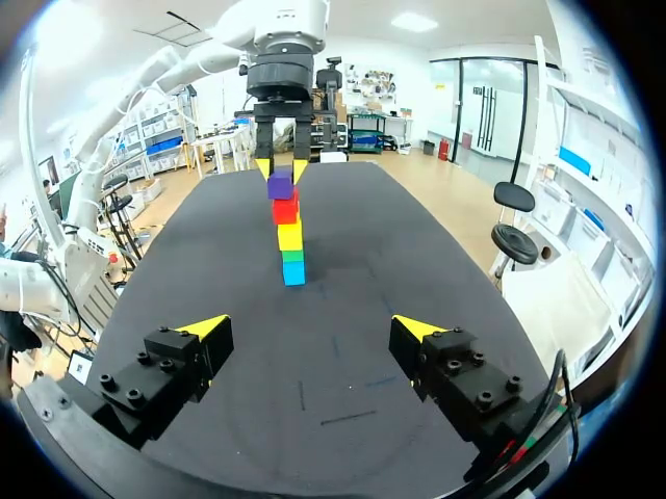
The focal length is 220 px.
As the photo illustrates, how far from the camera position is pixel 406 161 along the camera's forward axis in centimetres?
361.0

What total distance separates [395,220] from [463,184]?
330.5 cm

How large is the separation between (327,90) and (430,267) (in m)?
2.614

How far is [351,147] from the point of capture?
13.064ft

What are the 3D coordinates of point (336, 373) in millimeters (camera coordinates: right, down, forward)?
(20, 146, 212)

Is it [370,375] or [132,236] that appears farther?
[132,236]

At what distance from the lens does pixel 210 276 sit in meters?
0.336

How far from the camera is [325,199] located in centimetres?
55.4

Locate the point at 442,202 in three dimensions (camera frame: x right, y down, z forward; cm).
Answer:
(148.4, -47.7, 230.6)

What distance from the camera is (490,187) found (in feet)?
9.393

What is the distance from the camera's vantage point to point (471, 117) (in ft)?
9.991

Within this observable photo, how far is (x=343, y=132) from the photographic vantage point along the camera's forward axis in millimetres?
3650

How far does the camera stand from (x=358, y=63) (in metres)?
3.331

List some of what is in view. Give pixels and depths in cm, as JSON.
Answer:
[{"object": "purple cube", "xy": [278, 187], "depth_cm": 26.9}]

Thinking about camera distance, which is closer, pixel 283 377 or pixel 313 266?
pixel 283 377

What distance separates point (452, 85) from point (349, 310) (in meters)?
5.261

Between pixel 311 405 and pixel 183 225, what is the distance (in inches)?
19.20

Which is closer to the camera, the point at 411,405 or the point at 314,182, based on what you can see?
the point at 411,405
